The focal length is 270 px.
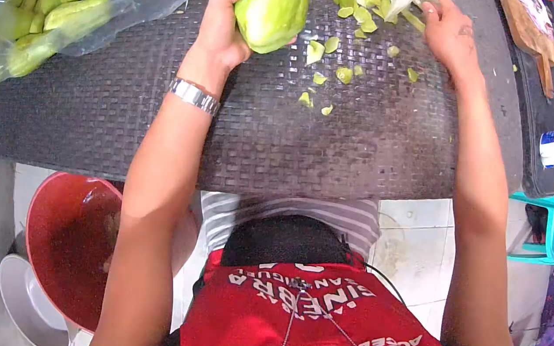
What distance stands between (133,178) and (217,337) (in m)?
0.20

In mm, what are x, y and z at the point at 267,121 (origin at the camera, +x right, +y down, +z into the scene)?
(-13, -72, 372)

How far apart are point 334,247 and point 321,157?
216 mm

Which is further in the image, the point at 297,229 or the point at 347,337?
the point at 297,229

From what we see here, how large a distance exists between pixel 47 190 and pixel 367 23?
0.77 m

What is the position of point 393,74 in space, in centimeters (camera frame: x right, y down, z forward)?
(18.7, -15.2, 38.2)

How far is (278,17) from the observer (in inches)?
10.09

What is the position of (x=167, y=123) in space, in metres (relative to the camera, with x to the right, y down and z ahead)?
(-0.126, -0.055, 0.291)

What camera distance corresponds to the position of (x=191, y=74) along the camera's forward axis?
0.945 feet

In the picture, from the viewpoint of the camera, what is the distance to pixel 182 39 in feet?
1.22

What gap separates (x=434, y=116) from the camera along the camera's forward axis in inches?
15.04

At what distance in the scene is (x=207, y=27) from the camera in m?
0.27

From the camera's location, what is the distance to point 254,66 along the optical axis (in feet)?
1.21

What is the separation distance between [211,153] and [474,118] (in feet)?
1.17

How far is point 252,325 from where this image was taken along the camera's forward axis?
220 millimetres

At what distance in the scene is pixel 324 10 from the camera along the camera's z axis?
0.38m

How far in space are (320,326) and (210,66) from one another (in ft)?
1.00

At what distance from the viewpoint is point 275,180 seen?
371 mm

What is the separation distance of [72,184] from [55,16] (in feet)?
1.21
